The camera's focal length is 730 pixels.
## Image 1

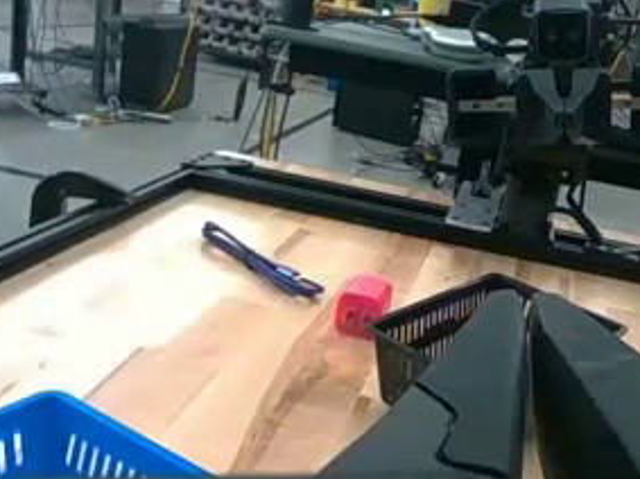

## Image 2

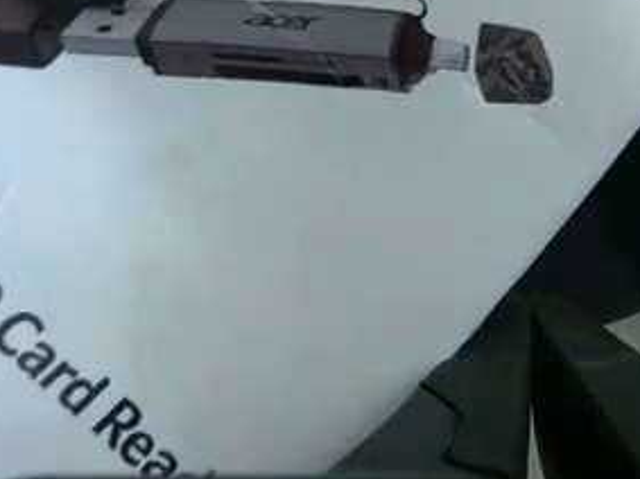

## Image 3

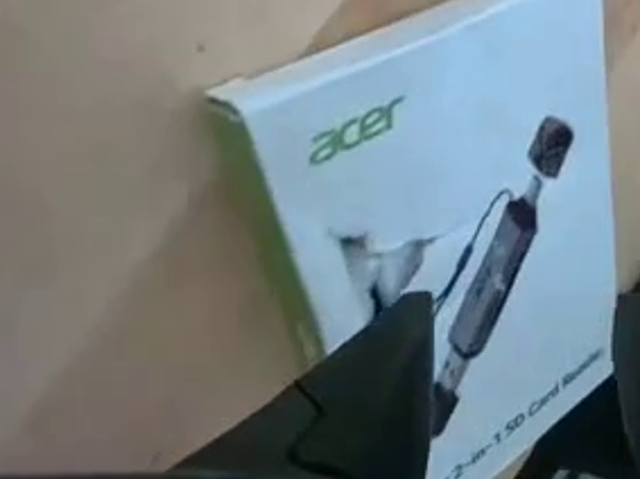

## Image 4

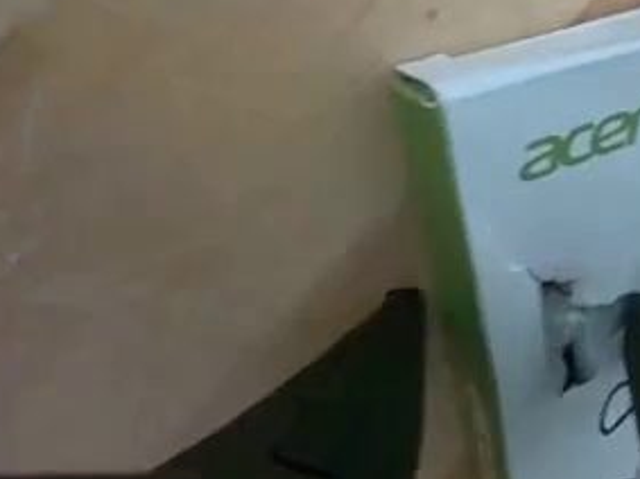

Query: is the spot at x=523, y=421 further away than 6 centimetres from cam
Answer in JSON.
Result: {"result": true}
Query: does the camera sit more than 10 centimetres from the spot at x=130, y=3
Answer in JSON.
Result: {"result": false}
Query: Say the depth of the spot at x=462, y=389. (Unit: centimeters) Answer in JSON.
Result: {"result_cm": 9.8}
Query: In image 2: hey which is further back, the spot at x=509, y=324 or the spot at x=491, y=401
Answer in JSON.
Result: {"result": "spot at x=509, y=324"}
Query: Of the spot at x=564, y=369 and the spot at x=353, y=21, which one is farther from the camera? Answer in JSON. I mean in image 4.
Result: {"result": "spot at x=564, y=369"}
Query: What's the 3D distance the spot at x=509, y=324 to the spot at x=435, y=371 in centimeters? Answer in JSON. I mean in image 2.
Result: {"result_cm": 1.7}
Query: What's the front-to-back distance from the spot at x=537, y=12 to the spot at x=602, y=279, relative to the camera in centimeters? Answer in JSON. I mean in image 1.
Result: {"result_cm": 15.8}
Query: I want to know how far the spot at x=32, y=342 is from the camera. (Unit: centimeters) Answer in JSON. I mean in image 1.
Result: {"result_cm": 48.4}
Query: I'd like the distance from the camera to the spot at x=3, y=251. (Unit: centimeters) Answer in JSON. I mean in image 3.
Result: {"result_cm": 11.9}
